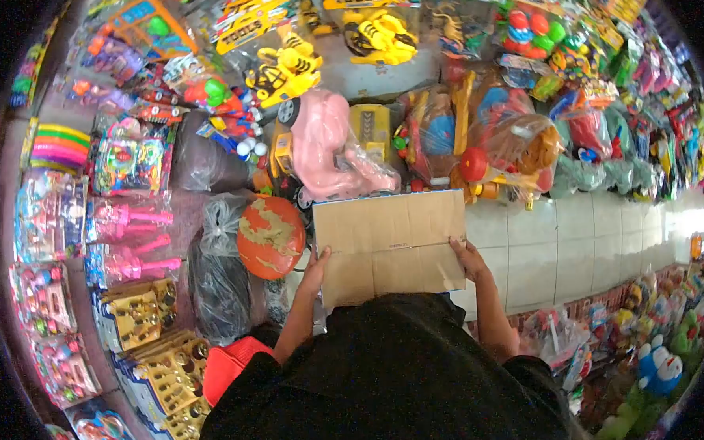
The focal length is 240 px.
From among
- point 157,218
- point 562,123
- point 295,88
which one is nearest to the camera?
point 295,88

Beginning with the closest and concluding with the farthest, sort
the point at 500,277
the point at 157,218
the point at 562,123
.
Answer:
the point at 157,218
the point at 562,123
the point at 500,277

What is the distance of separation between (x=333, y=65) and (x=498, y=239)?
1336 mm

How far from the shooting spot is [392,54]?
54.2 centimetres

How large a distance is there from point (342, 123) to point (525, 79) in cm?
80.5

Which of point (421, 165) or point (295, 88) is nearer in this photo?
point (295, 88)

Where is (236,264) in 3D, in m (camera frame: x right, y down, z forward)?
(-0.665, 0.249, 1.264)

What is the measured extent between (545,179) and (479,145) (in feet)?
1.029

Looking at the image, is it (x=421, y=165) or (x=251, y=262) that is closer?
(x=251, y=262)

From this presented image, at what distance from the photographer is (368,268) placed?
581mm

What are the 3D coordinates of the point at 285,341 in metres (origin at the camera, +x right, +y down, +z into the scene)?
(-0.142, 0.256, 0.456)

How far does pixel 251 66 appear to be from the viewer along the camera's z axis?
0.505m

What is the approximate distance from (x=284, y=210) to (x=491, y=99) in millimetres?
961

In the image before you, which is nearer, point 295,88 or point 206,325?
point 295,88

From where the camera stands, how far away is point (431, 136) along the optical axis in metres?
1.065

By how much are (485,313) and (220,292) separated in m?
1.236

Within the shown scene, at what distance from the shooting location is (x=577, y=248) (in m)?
1.062

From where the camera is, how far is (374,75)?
113.7 centimetres

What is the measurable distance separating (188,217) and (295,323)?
46.04 inches

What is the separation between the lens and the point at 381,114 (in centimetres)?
108.5

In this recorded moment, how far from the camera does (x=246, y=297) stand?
1.272 metres

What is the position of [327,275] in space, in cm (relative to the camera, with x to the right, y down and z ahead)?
(-6.0, 13.7, 58.8)

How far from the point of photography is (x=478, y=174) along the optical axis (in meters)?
0.773
